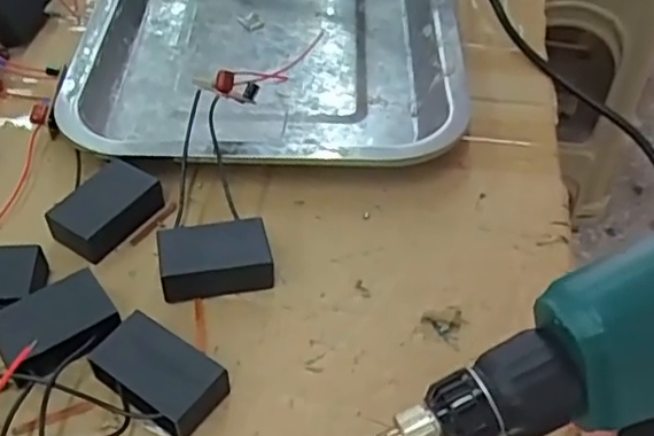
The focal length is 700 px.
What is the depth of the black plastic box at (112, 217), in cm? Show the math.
Edge pixels: (62, 244), (147, 173)
Physical size ≈ 5.2 cm
Size in the image = sqrt((147 - 62)^2 + (244 - 173)^2) = 111 px
Distance = focal length * physical size / size in the image = 700 * 5.2 / 111 = 32.8 cm
